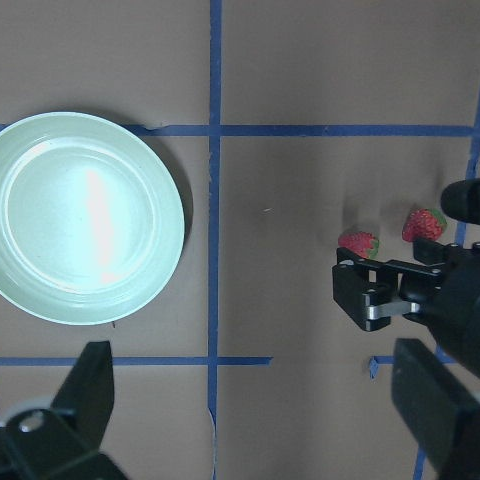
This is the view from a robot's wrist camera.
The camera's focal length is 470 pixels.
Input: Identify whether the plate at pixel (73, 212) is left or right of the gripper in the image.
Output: For the plate at pixel (73, 212), it's left.
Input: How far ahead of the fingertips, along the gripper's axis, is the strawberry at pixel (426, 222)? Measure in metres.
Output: 0.271 m in the pointing direction.
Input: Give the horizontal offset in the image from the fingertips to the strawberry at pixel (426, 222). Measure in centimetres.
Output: My estimate is 17.0 cm right.
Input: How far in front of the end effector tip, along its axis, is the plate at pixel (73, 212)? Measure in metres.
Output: Something like 0.280 m.
